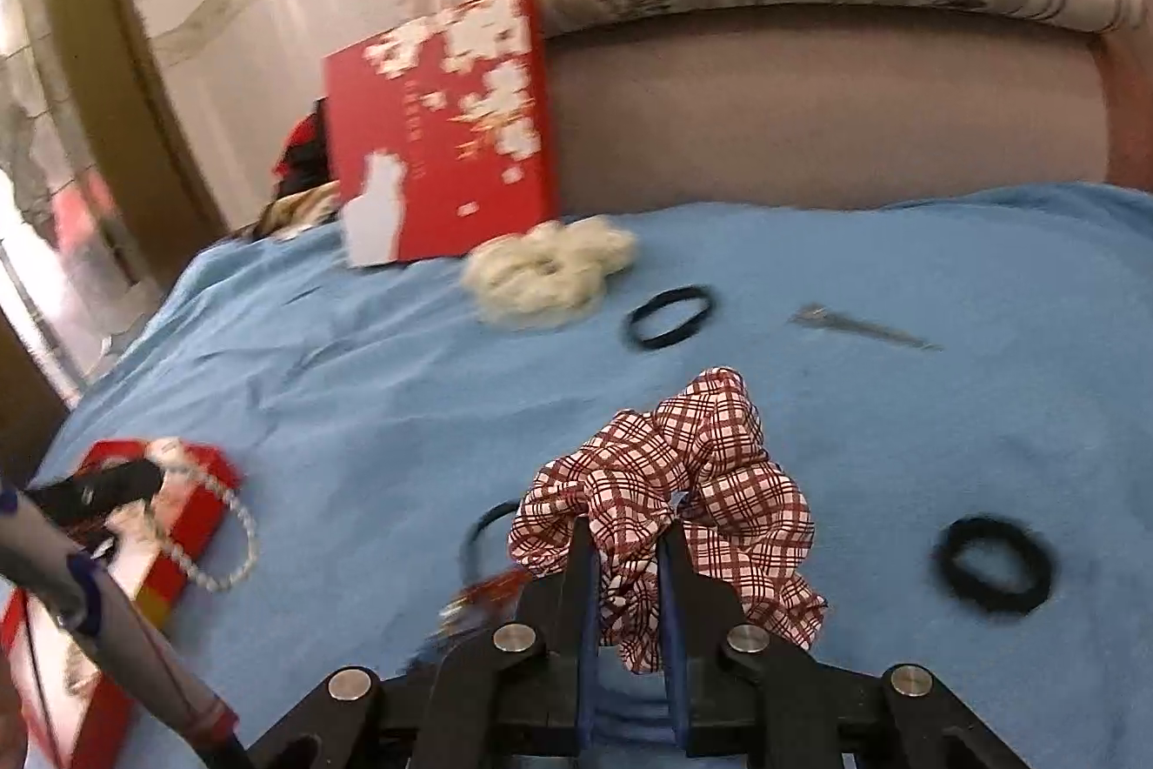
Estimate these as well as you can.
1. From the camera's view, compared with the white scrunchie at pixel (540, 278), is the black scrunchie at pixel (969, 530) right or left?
right
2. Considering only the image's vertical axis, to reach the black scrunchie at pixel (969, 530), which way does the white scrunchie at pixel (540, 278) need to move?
down
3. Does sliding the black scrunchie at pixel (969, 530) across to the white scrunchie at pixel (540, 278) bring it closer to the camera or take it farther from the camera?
farther
